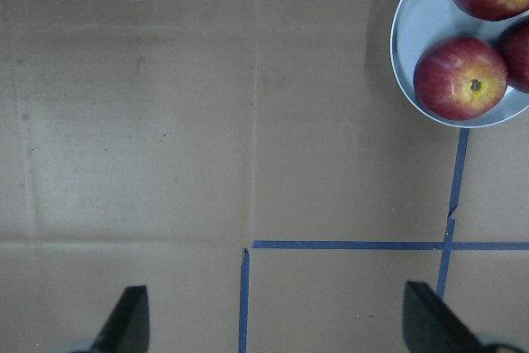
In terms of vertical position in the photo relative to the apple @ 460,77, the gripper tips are further down.
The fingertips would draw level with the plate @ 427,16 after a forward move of 28 centimetres.
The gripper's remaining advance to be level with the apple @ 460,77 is 23 centimetres.
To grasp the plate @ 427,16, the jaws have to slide right.
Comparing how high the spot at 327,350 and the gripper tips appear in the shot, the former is lower.
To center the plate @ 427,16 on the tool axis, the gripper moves 17 centimetres to the right and 16 centimetres up.
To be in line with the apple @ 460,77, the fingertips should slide 18 centimetres to the right.
